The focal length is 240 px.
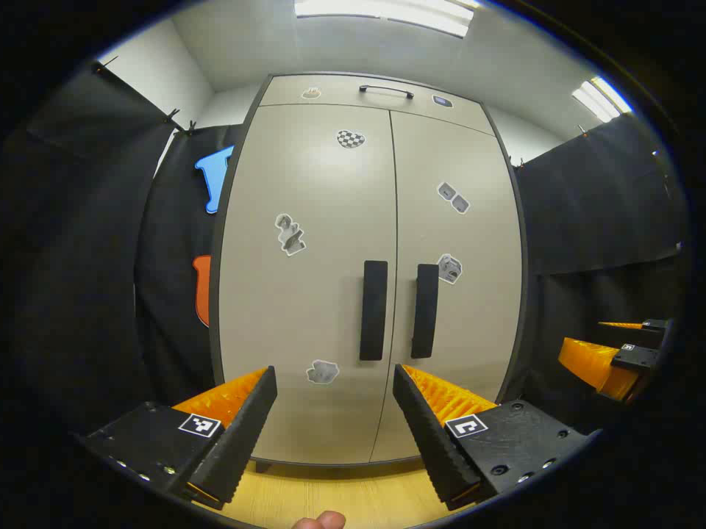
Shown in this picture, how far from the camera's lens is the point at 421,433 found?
78mm

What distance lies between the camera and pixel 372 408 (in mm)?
284

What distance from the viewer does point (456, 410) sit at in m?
0.080

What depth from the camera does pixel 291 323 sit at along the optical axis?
27.9 cm

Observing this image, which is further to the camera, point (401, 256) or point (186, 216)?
point (186, 216)

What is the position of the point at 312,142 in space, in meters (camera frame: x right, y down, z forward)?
(-0.056, -0.202, 0.295)

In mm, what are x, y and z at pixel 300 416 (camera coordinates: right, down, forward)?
(-74, 254, 272)

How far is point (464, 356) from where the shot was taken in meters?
0.301

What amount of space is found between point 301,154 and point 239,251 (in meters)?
0.175

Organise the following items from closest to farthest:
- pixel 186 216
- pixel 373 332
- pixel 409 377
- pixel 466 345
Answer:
pixel 409 377 → pixel 373 332 → pixel 466 345 → pixel 186 216

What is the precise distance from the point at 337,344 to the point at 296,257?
13.7 centimetres

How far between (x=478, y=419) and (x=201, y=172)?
0.957 metres

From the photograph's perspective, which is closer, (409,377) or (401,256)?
(409,377)

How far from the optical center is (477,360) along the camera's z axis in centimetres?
30.3

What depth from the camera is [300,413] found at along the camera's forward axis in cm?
27.2

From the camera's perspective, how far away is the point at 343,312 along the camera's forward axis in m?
0.287

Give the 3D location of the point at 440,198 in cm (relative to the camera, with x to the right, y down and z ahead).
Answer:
(12.6, -10.6, 30.7)

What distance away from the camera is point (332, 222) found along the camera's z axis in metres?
0.291

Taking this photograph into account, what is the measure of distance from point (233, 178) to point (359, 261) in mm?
220

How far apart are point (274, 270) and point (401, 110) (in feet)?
1.198

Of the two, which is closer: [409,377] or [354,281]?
[409,377]

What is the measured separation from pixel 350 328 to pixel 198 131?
1.035m

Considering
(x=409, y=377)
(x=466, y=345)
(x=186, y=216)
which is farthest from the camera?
(x=186, y=216)
